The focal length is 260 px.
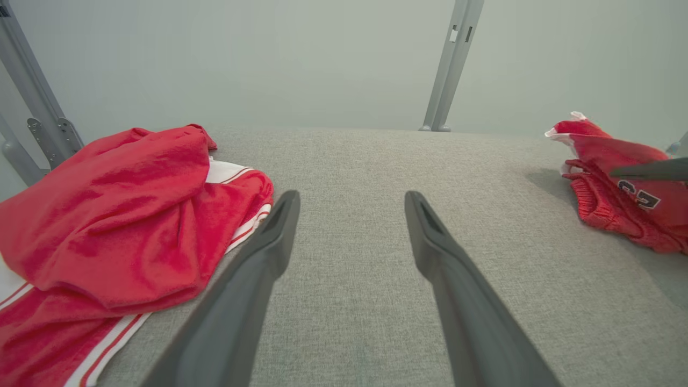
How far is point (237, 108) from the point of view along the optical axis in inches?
27.12

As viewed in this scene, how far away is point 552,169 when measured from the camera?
34.8cm

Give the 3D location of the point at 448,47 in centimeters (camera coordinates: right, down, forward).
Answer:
(25.9, -33.9, 64.4)

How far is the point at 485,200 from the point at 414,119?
52.0 centimetres

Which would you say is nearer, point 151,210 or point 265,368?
point 265,368

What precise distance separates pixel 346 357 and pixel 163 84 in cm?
74.6

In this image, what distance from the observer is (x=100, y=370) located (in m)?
0.135

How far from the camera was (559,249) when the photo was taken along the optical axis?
232mm

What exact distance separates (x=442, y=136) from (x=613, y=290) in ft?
0.944

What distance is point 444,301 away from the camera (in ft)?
0.230

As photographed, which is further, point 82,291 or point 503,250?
point 503,250

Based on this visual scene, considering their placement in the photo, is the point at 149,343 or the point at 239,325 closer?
the point at 239,325

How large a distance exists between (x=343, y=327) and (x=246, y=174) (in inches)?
6.78

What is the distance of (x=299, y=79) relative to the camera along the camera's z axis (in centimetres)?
65.7

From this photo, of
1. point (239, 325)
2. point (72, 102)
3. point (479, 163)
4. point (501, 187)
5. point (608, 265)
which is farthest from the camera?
point (72, 102)

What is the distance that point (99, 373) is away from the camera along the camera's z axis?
134mm

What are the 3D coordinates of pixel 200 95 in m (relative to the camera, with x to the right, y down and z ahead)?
(-0.368, -0.224, 0.658)

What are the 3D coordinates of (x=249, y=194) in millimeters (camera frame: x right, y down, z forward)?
(-85, 10, 233)

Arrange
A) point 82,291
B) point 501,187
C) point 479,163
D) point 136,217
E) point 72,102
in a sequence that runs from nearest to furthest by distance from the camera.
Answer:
point 82,291 < point 136,217 < point 501,187 < point 479,163 < point 72,102

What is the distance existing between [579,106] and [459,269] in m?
1.014

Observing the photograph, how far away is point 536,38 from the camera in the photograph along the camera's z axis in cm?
64.7

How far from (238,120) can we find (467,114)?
2.137 feet

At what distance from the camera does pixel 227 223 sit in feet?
0.705
